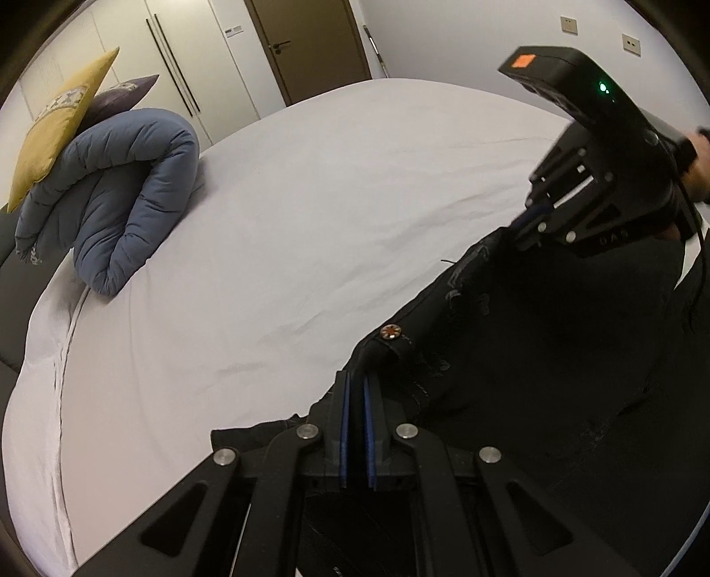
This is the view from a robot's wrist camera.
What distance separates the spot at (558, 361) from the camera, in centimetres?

16.1 centimetres

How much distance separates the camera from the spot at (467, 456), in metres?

0.071 metres

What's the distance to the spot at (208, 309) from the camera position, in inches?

12.3 inches

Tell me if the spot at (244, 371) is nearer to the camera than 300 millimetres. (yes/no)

Yes

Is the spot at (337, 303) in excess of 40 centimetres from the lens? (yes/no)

No

